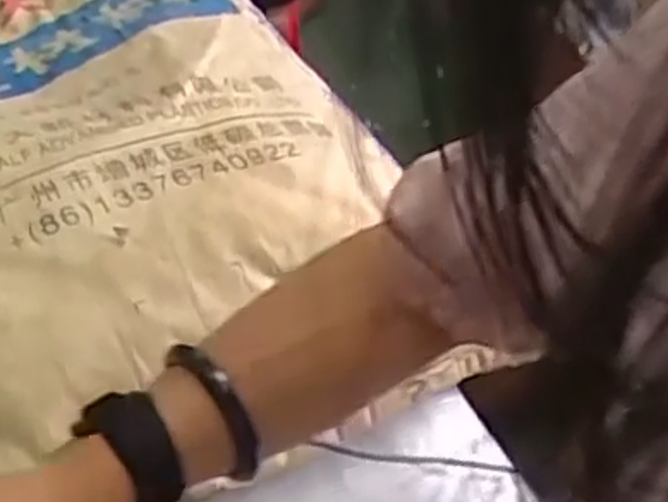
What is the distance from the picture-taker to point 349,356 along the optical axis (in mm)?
465

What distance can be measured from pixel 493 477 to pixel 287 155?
24.2 cm

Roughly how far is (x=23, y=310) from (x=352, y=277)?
0.663 ft

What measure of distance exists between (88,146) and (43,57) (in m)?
0.222

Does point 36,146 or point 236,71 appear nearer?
point 36,146

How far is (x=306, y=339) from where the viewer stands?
0.457m

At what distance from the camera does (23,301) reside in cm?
54.7

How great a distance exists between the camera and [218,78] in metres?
0.734

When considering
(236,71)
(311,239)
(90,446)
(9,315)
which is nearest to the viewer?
(90,446)

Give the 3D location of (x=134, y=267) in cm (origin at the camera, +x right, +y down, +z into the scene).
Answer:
(-12.0, 1.0, 57.7)

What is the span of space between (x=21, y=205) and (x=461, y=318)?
0.988ft

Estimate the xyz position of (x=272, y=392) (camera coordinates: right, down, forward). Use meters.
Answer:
(-0.029, 0.065, 0.450)

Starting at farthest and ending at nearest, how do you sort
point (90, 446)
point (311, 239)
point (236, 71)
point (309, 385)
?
1. point (236, 71)
2. point (311, 239)
3. point (309, 385)
4. point (90, 446)

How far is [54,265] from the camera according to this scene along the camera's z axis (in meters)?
0.566

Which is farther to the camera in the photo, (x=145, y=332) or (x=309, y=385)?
(x=145, y=332)

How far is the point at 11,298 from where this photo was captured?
54.8cm

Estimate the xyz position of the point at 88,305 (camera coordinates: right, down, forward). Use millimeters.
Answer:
(-143, 32, 556)

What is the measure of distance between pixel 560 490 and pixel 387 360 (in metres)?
0.207

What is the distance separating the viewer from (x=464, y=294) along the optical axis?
43.6 cm

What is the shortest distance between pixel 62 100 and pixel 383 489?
1.195 feet

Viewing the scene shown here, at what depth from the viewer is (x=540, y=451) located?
0.633 metres

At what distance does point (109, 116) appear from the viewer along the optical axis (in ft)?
2.203
